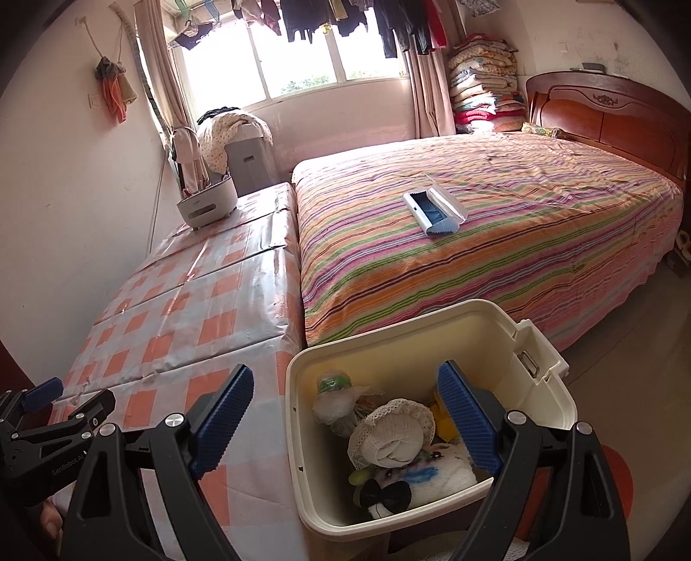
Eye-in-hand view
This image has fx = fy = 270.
[request] Depth difference? the point at column 361, row 194 vs. the point at column 484, row 406. [m] Roughly is fine. Leave out the unit.
[reply] 0.53
[request] What is the Euclidean distance between the point at column 361, row 194 and the point at column 125, row 275? [m] Roughly is fine. Leave out the unit.
[reply] 0.99
[request] what is distance of the point at column 422, row 338 to the camera
[m] Roughly is fine. Leave out the unit.
[reply] 0.25
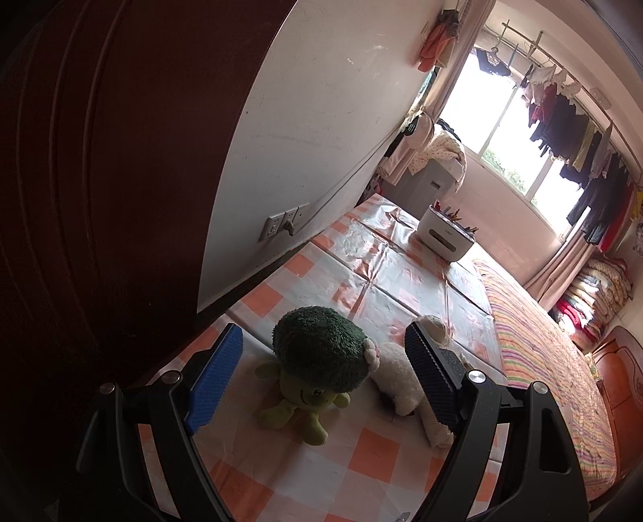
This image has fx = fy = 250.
[request] Depth difference? the point at column 286, row 166 vs. the point at column 420, row 391. [m] Roughly is fine. Leave out the unit.
[reply] 0.35
[request] What is the Euclidean distance between the point at column 531, row 240 and the point at column 321, row 113? [m] Roughly is fine. Leave out the unit.
[reply] 2.89
[request] what is distance of the point at column 183, row 102 to the camera
[m] Roughly is fine. Leave out the unit.
[reply] 0.12
